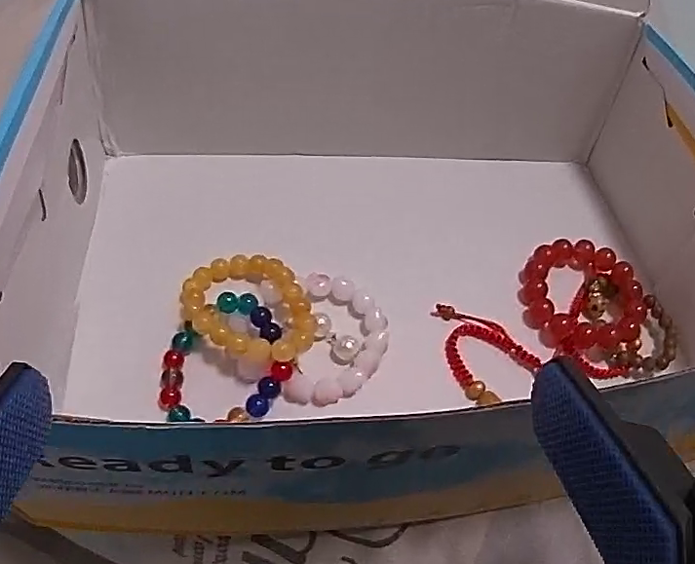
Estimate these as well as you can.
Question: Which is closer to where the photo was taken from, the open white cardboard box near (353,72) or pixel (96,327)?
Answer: It looks like pixel (96,327) is nearer.

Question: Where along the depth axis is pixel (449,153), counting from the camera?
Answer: Looks like 37.6cm.

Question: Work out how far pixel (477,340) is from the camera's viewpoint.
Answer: The depth is 29.4cm.

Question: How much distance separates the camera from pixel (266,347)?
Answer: Looks like 25.3cm.

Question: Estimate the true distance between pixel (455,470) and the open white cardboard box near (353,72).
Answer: 22.6cm or so.

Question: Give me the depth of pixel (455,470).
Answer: Maybe 18.3cm.

